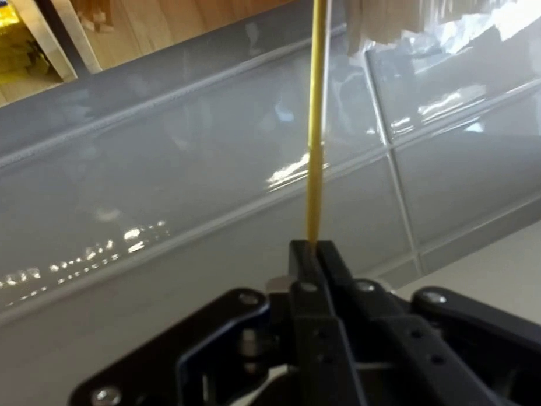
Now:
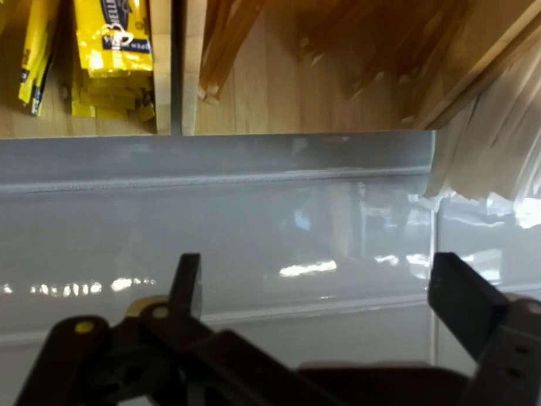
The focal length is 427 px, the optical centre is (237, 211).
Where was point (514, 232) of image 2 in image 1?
[449, 59]
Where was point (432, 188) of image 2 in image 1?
[352, 45]
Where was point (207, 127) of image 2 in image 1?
[112, 57]
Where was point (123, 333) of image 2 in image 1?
on the gripper
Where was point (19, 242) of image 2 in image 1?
out of view
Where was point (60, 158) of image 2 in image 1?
out of view
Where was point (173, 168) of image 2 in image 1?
[101, 109]
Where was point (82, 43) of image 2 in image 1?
out of view
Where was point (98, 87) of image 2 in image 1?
out of view
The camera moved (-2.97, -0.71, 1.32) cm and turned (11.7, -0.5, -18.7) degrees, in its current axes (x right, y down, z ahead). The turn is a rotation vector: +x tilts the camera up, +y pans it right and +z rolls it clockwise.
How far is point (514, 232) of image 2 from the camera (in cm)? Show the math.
Match in image 1: (449, 59)
Lens distortion: small
With the camera's turn undone = (449, 59) rotated by (-11.7, 0.5, 18.7) degrees = (469, 223)
Disparity in x = 469 - 514 = -45 px
Pixels from centre = 469 - 237 = 232 px
Depth = (focal length · move right - pixels from centre · move ahead) / disparity = (427 · (-2.97) - 232 · 1.32) / (-45) = (-1268.19 - 306.24) / (-45) = -1574.43 / (-45) = 35.0 cm
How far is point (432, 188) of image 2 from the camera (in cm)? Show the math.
Match in image 1: (352, 45)
Lens distortion: small
With the camera's turn undone = (352, 45) rotated by (-11.7, 0.5, 18.7) degrees = (382, 181)
Disparity in x = 382 - 432 = -50 px
Pixels from centre = 382 - 237 = 145 px
Depth = (focal length · move right - pixels from centre · move ahead) / disparity = (427 · (-2.97) - 145 · 1.32) / (-50) = (-1268.19 - 191.4) / (-50) = -1459.59 / (-50) = 29.2 cm
